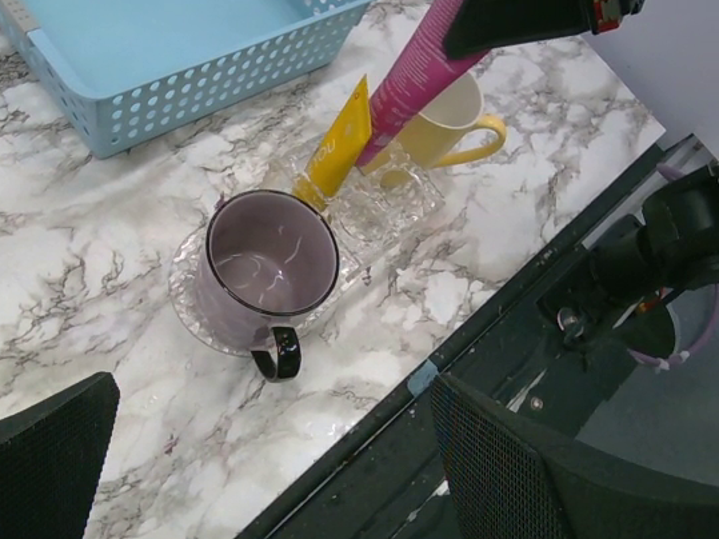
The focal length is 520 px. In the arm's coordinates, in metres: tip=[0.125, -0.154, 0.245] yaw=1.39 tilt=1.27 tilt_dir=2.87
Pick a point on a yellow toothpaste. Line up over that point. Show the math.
Yellow toothpaste: pixel (350, 132)
Where the gripper would land: (181, 469)
Error right in the image ~ 0.072 m
Error up in the image ~ 0.194 m
Image right, in the arm's axes = (cos(yaw), sin(yaw)) = (cos(1.39), sin(1.39)) = (0.180, 0.984)
Image up, in the arm's axes = (-sin(yaw), cos(yaw)) = (-0.984, 0.180)
Move = error right * image right + error up * image up = 0.072 * (0.180, 0.984) + 0.194 * (-0.984, 0.180) = (-0.178, 0.106) m
Goal = tip + move = (0.125, -0.154) + (-0.178, 0.106) = (-0.053, -0.048) m
Length of the move = sqrt((-0.178)**2 + 0.106**2) = 0.207 m
Already lined up (within 0.02 m)? 0.207 >= 0.02, so no
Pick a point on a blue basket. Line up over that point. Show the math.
Blue basket: pixel (136, 66)
Where the gripper would land: (181, 469)
Error right in the image ~ -0.069 m
Error up in the image ~ 0.335 m
Image right, in the arm's axes = (cos(yaw), sin(yaw)) = (cos(1.39), sin(1.39)) = (0.180, 0.984)
Image up, in the arm's axes = (-sin(yaw), cos(yaw)) = (-0.984, 0.180)
Move = error right * image right + error up * image up = -0.069 * (0.180, 0.984) + 0.335 * (-0.984, 0.180) = (-0.342, -0.008) m
Goal = tip + move = (0.125, -0.154) + (-0.342, -0.008) = (-0.217, -0.162) m
Length of the move = sqrt((-0.342)**2 + (-0.008)**2) = 0.342 m
Already lined up (within 0.02 m)? 0.342 >= 0.02, so no
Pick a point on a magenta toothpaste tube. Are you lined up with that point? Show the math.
Magenta toothpaste tube: pixel (423, 72)
Where the gripper would land: (181, 469)
Error right in the image ~ 0.102 m
Error up in the image ~ 0.213 m
Image right, in the arm's axes = (cos(yaw), sin(yaw)) = (cos(1.39), sin(1.39)) = (0.180, 0.984)
Image up, in the arm's axes = (-sin(yaw), cos(yaw)) = (-0.984, 0.180)
Move = error right * image right + error up * image up = 0.102 * (0.180, 0.984) + 0.213 * (-0.984, 0.180) = (-0.191, 0.139) m
Goal = tip + move = (0.125, -0.154) + (-0.191, 0.139) = (-0.066, -0.015) m
Length of the move = sqrt((-0.191)**2 + 0.139**2) = 0.236 m
Lined up (within 0.02 m)? 0.236 >= 0.02, so no
